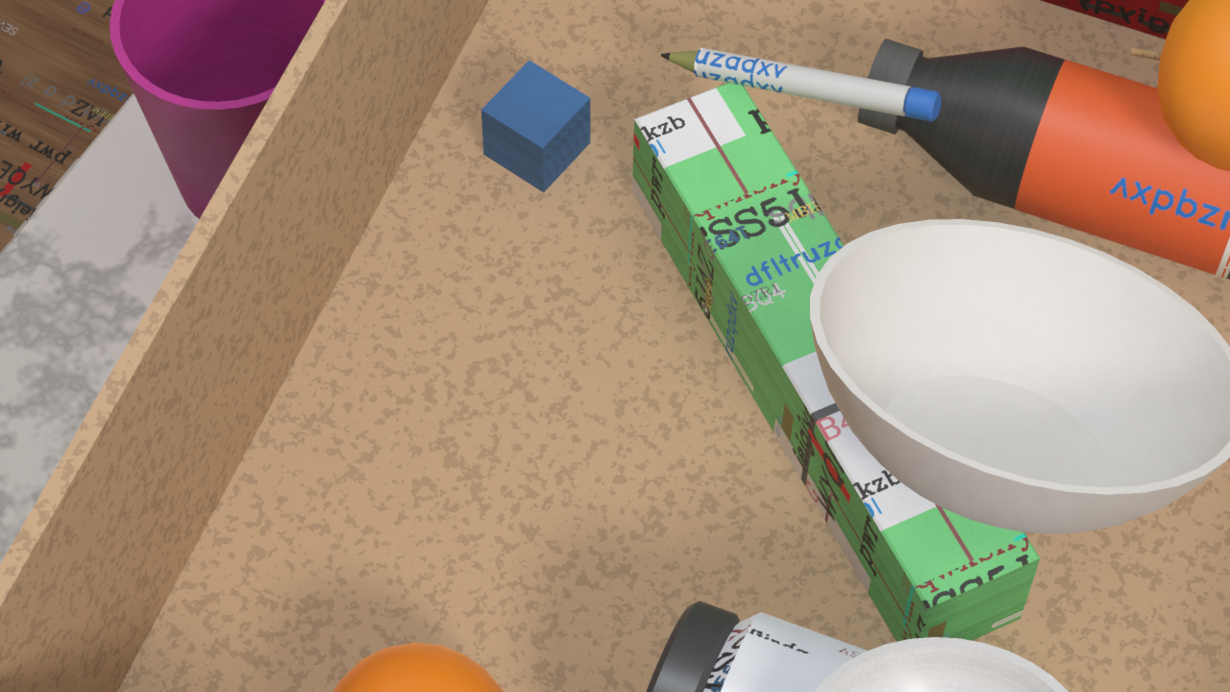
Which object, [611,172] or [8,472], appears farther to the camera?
[611,172]

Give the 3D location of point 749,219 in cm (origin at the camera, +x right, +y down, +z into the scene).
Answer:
(4.3, -4.1, 85.7)

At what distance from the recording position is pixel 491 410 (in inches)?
34.24

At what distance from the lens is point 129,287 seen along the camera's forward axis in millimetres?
896

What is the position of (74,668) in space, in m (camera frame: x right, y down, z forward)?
(-0.157, 0.094, 0.774)

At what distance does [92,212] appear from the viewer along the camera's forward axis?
2.991 ft

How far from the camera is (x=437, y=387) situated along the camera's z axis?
2.867 ft

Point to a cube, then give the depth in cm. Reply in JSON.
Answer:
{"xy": [536, 126], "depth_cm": 89.6}

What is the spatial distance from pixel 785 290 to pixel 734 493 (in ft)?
0.222

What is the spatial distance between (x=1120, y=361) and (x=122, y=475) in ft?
1.001

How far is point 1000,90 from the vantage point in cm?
87.5

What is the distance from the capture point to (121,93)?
76.07 inches

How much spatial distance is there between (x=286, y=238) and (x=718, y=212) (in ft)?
0.455

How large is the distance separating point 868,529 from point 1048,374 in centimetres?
7.7

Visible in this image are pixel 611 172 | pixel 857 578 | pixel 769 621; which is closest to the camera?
pixel 769 621

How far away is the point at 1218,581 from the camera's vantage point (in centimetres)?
84.1

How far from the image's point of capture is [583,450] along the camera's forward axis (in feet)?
2.830

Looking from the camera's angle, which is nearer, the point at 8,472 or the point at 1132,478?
the point at 1132,478

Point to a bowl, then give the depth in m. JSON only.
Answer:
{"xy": [1020, 374], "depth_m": 0.831}
